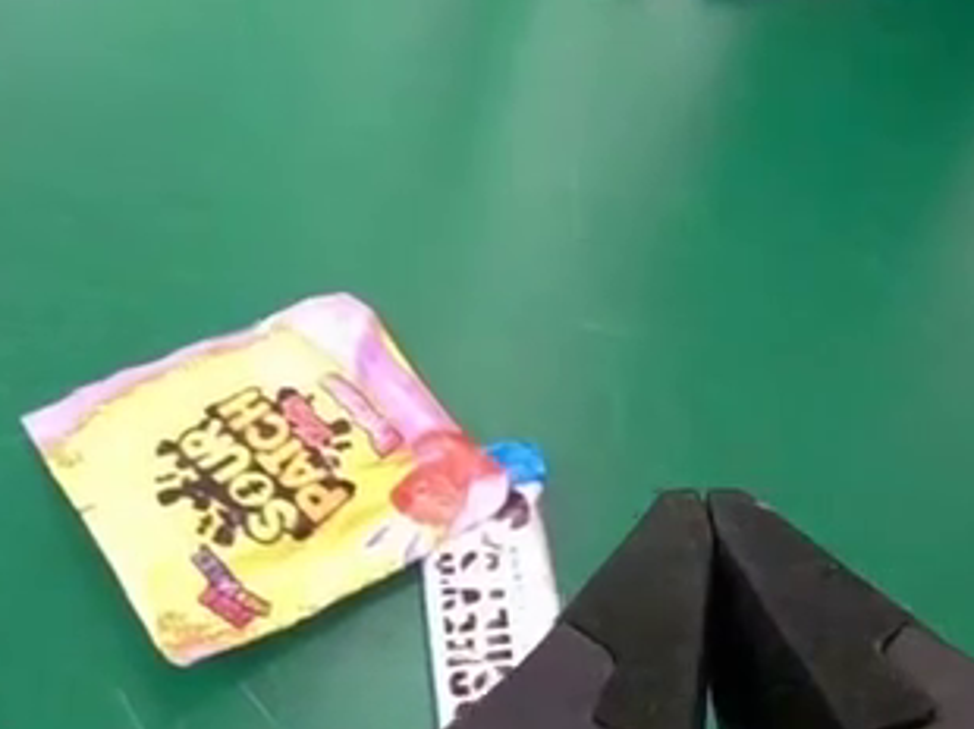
If you cut out the narrow white-blue wrapped candy packet @ (482, 614) and the flat yellow wrapped candy packet @ (252, 472) and pasted them in a row reversing their left-to-right order, which would be leftmost, the narrow white-blue wrapped candy packet @ (482, 614) or the flat yellow wrapped candy packet @ (252, 472)? Answer: The narrow white-blue wrapped candy packet
If you widened the canvas to add room next to the flat yellow wrapped candy packet @ (252, 472) on the side away from the narrow white-blue wrapped candy packet @ (482, 614), which edge would you extend, left or right? Answer: Left
If this photo were rotated 180 degrees, which would then sit nearer the bottom edge, the flat yellow wrapped candy packet @ (252, 472) or the narrow white-blue wrapped candy packet @ (482, 614)? Answer: The flat yellow wrapped candy packet
